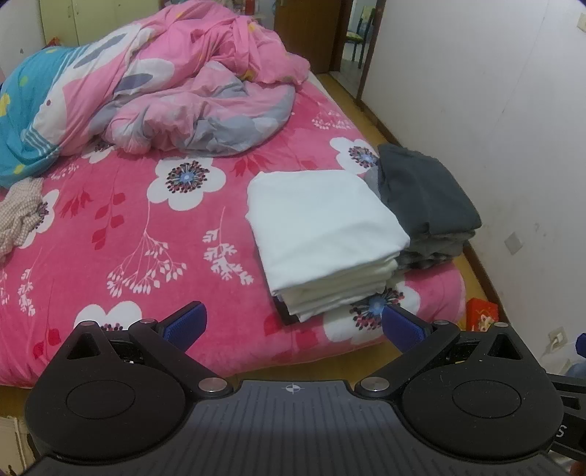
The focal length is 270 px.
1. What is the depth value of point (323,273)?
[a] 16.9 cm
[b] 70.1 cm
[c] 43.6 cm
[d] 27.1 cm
[c] 43.6 cm
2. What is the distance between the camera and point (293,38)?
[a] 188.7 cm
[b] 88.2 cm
[a] 188.7 cm
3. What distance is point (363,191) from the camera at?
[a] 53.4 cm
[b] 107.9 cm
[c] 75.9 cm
[a] 53.4 cm
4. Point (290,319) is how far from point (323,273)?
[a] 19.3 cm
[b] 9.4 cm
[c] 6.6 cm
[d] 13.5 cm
[d] 13.5 cm
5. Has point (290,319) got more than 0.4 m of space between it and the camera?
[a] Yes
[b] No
[a] Yes
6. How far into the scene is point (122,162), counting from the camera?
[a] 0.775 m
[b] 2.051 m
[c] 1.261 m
[a] 0.775 m
